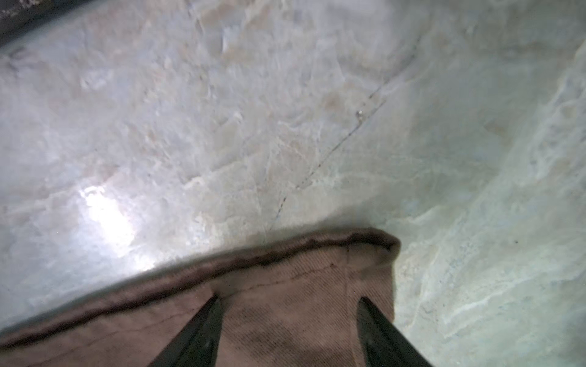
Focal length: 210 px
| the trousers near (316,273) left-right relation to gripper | Right. |
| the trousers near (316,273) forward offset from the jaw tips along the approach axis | 1.2 centimetres. |
